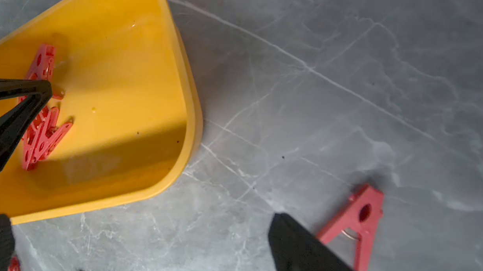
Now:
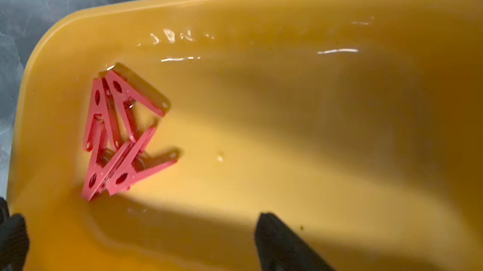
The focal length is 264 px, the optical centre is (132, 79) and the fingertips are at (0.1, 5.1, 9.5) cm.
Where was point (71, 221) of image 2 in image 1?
[17, 185]
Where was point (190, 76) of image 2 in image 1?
[72, 68]
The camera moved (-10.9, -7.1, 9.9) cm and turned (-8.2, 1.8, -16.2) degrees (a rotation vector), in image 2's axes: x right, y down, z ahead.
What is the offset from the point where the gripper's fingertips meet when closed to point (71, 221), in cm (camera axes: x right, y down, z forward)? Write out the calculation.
In image 1: (17, 185)
Lens distortion: small
Corrected for the turn = (17, 185) rotated by (8.2, -1.8, 16.2) degrees = (-8, 109)
Disparity in y = 109 - 221 = -112 px
Pixels from centre = 109 - 79 = 30 px
Depth = (focal length * move down - pixels from centre * move ahead) / disparity = (264 * (-7.1) - 30 * 9.9) / (-112) = (-1874.4 - 297) / (-112) = -2171.4 / (-112) = 19.4 cm
Right of the camera ≈ -4.5 cm
Down from the camera ≈ 9.8 cm
From the fingertips = (right, down, depth) - fingertips = (-4.5, 9.8, 19.4) - (0.1, 5.1, 9.5) = (-4.6, 4.7, 9.9) cm
Between the fingers? no
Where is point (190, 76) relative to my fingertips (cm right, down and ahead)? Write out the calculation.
In image 1: (72, 68)
Lens distortion: small
Corrected for the turn = (72, 68) rotated by (8.2, -1.8, 16.2) degrees = (73, 12)
Disparity in x = 73 - 190 = -117 px
Pixels from centre = 73 - 132 = -59 px
Depth = (focal length * move right - pixels from centre * move ahead) / disparity = (264 * (-10.9) - (-59) * 9.9) / (-117) = (-2877.6 - (-584.1)) / (-117) = -2293.5 / (-117) = 19.6 cm
Right of the camera = (x - centre x) * depth / focal length = (190 - 132) * 19.6 / 264 = 4.3 cm
Down from the camera = (y - centre y) * depth / focal length = (76 - 79) * 19.6 / 264 = -0.2 cm
From the fingertips = (right, down, depth) - fingertips = (4.3, -0.2, 19.6) - (0.1, 5.1, 9.5) = (4.2, -5.3, 10.1) cm
Between the fingers? no
